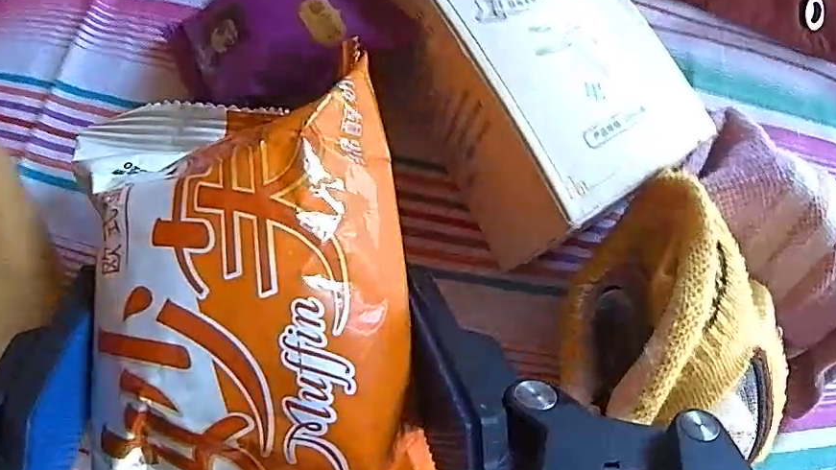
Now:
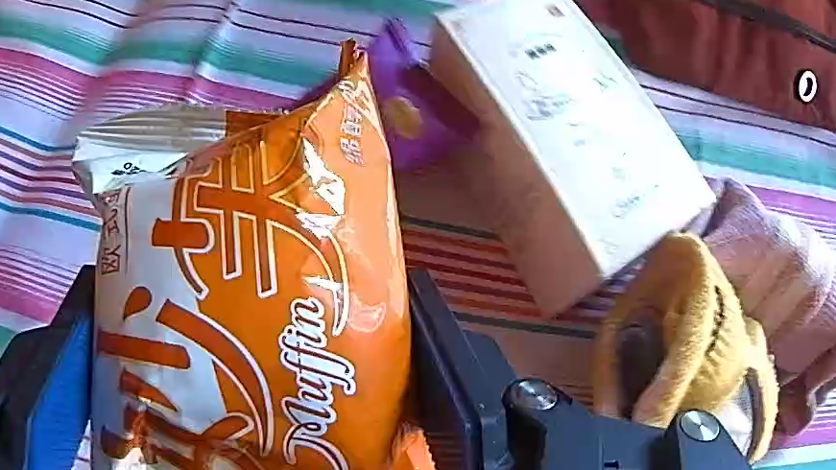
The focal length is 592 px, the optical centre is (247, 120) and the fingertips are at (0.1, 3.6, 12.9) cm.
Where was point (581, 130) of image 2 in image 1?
[545, 36]
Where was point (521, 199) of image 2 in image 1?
[470, 121]
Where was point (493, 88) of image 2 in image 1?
out of view
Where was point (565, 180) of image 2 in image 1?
[525, 99]
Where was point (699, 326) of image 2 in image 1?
[697, 295]
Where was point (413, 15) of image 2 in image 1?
out of view
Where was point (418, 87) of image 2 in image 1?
out of view
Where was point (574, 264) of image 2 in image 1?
[538, 205]
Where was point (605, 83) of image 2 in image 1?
out of view
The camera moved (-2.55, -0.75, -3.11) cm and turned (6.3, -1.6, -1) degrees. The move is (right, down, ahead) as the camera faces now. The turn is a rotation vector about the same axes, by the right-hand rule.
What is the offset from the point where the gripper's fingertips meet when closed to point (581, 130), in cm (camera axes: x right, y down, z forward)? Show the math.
Same point in image 1: (545, 36)
Lens distortion: too large to triangulate
Estimated depth ~ 15.5 cm
Right of the camera ~ 9.9 cm
Down from the camera ~ 0.3 cm
Offset = (right, down, depth) - fingertips = (9.9, 0.3, 15.5) - (0.1, 3.6, 12.9) = (9.8, -3.3, 2.6) cm
Is that point where the fingertips would close? no
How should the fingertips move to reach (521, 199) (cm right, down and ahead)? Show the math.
Same point in image 1: (470, 121)
Lens distortion: too large to triangulate
Estimated depth ~ 16.7 cm
Right of the camera ~ 8.4 cm
Down from the camera ~ 2.4 cm
Offset = (right, down, depth) - fingertips = (8.4, 2.4, 16.7) - (0.1, 3.6, 12.9) = (8.3, -1.2, 3.8) cm
Is that point where the fingertips would close? no
